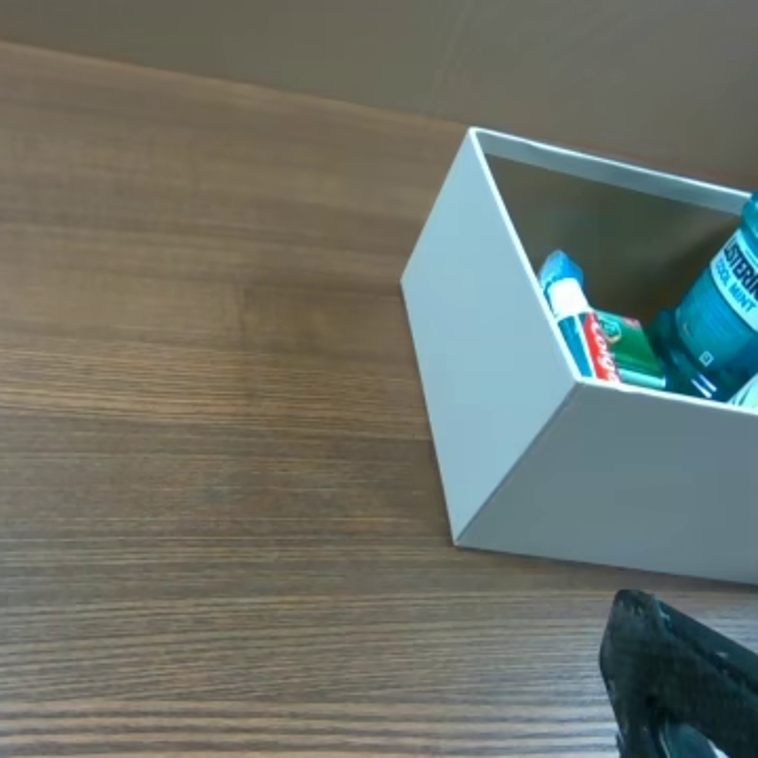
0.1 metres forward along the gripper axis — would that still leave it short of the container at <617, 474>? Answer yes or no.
Yes.
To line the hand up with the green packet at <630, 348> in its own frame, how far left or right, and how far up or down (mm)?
194 millimetres to the right, then 77 millimetres down.
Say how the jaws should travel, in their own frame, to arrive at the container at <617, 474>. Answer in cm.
12.6 centimetres to the right, then 7.0 centimetres down, then 14.0 centimetres forward.
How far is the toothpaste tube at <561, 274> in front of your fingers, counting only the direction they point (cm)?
~29.1 centimetres.
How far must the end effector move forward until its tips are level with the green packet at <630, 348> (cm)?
~27.6 centimetres.
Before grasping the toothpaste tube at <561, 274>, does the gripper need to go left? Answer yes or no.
No.
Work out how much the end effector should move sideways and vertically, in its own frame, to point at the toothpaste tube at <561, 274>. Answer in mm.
155 millimetres to the right, then 40 millimetres down.
